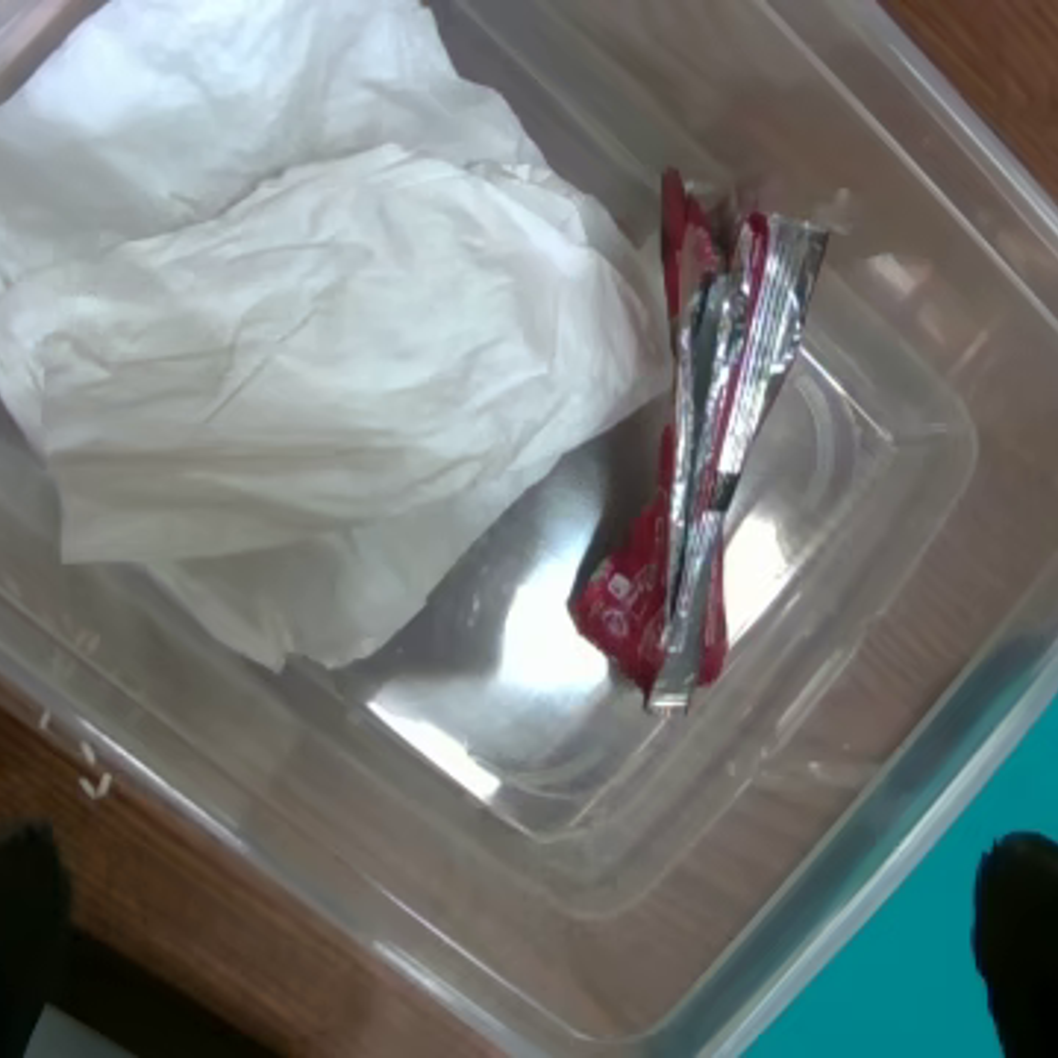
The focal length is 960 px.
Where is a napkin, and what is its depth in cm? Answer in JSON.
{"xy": [289, 324], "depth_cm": 22.5}
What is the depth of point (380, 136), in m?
0.234
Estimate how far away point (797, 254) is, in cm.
19.1
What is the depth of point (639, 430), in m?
0.271
